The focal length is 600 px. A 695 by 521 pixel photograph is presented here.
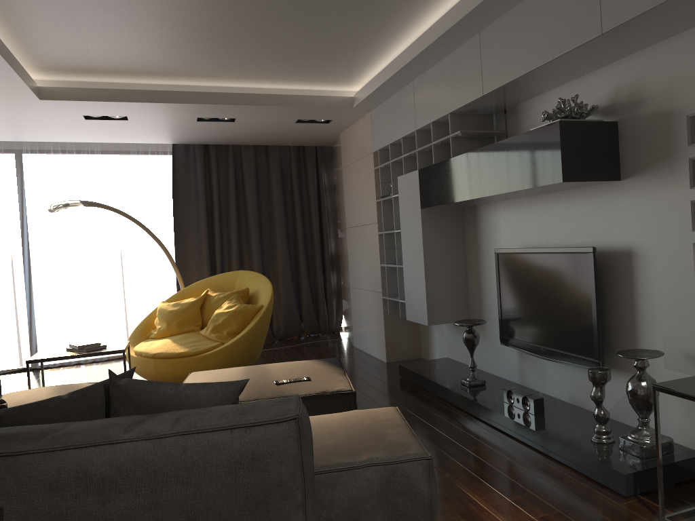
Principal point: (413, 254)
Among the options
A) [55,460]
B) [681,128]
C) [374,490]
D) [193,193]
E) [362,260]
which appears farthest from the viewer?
[193,193]

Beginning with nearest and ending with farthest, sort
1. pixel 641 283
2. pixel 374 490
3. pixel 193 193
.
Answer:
1. pixel 374 490
2. pixel 641 283
3. pixel 193 193

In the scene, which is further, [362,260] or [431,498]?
[362,260]

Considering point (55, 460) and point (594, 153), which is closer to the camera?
point (55, 460)

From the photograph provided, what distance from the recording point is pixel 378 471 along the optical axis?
2.23 metres

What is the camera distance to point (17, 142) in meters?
6.69

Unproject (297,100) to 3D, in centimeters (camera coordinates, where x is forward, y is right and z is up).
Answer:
(550, -106, 142)

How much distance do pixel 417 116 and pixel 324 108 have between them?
4.08ft

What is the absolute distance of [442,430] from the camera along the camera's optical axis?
12.3ft

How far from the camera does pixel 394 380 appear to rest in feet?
17.0

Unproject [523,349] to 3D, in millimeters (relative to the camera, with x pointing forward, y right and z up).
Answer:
(4008, 741, -634)

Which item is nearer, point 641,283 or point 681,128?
point 681,128

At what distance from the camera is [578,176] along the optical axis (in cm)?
313

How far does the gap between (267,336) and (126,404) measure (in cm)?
573

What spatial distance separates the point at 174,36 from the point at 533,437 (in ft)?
11.4

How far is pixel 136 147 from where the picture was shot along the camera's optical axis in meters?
7.25

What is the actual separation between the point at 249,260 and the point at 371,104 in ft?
9.74

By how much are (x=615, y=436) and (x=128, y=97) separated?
14.8 feet

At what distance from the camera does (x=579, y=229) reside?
3.59 metres

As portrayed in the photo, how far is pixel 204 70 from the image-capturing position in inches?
191

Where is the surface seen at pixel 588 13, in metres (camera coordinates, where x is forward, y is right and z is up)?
(2.82, 0.83, 1.14)

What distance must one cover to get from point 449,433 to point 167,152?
5.52m

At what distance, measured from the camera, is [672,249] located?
2.93 meters
